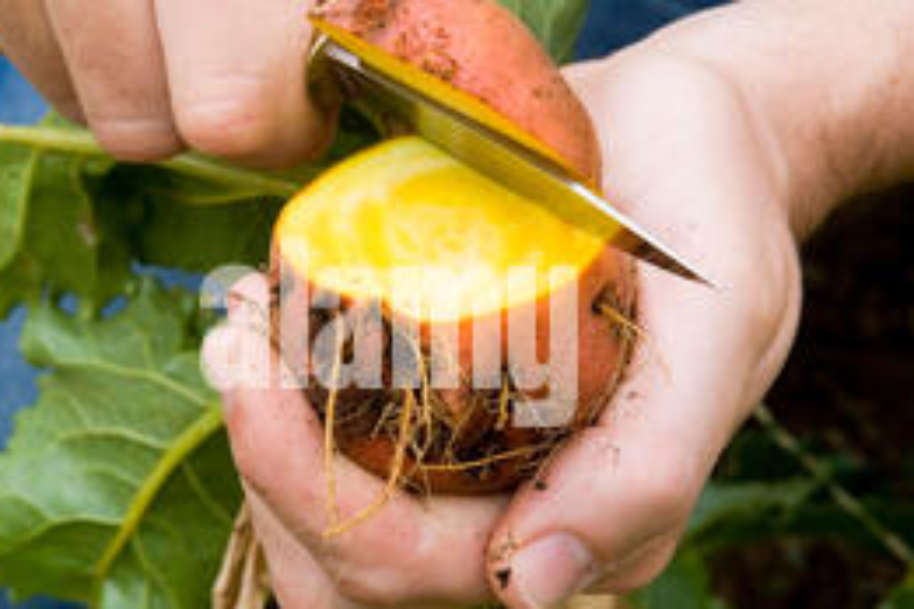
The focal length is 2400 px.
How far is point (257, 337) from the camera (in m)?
0.444
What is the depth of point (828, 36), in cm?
50.3
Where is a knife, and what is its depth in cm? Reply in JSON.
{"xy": [485, 141], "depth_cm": 39.9}
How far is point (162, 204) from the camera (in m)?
0.558
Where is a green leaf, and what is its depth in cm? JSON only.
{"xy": [110, 502], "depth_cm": 54.1}
